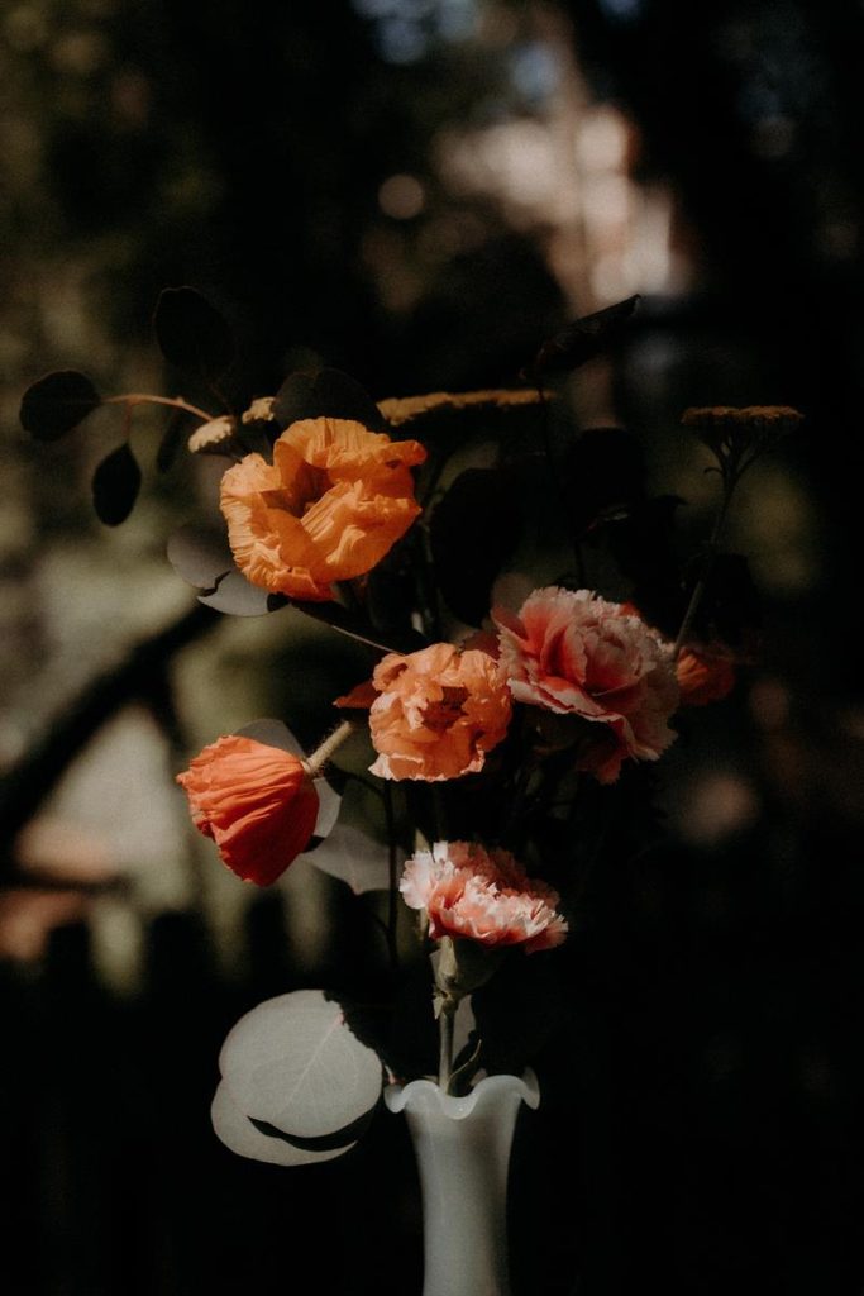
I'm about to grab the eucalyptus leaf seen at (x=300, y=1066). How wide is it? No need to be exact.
6 centimeters, roughly.
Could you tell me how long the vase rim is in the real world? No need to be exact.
Approximately 5 centimeters.
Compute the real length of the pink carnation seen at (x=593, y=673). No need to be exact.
Probably 6 centimeters.
